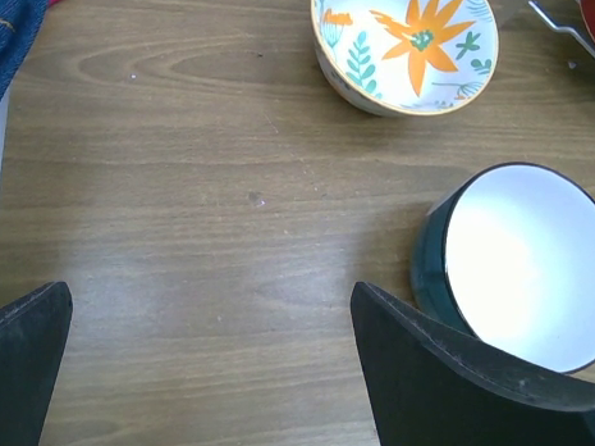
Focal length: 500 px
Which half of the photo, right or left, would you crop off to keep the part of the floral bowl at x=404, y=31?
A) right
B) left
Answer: B
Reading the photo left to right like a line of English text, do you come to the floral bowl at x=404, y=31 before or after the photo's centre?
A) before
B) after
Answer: B
